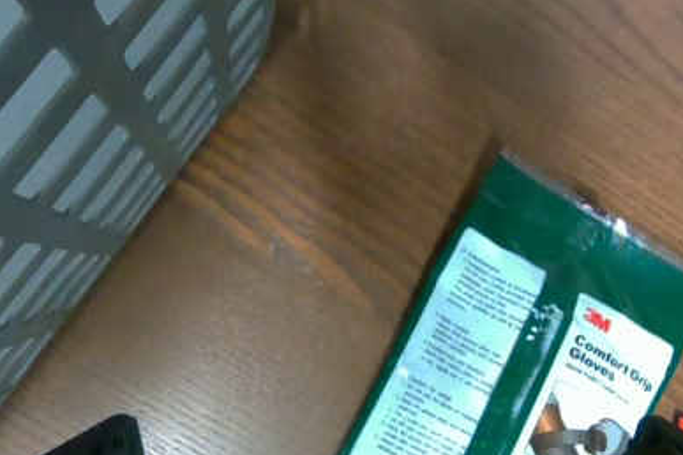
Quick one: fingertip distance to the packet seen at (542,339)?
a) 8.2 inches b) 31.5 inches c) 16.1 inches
a

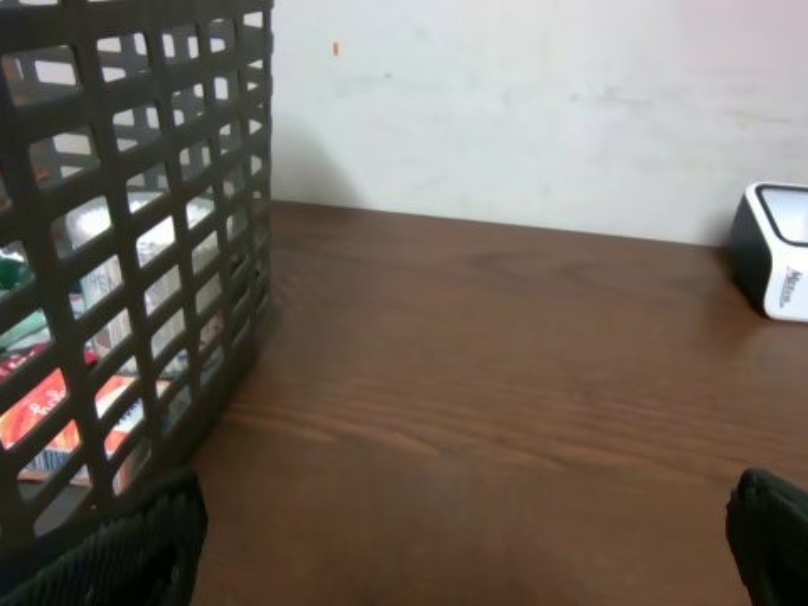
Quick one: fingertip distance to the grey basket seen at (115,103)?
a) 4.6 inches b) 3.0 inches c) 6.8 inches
c

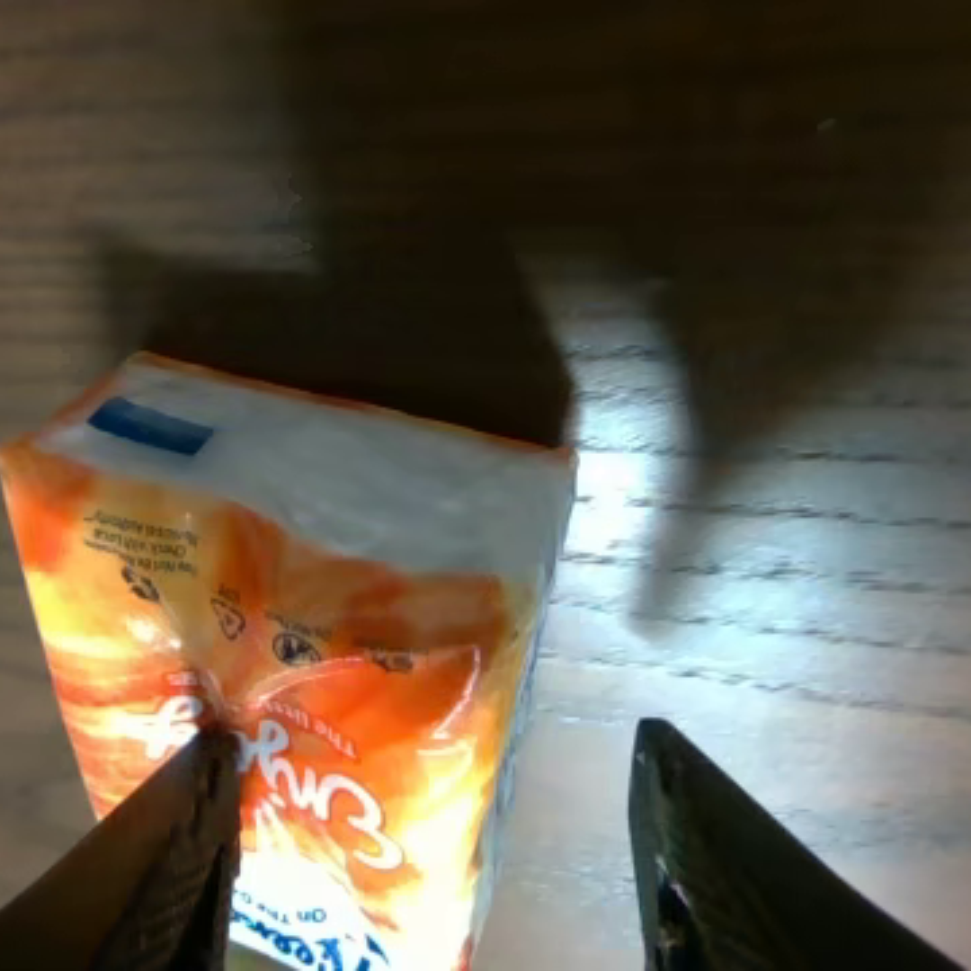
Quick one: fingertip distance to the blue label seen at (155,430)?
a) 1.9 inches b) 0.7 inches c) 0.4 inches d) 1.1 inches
a

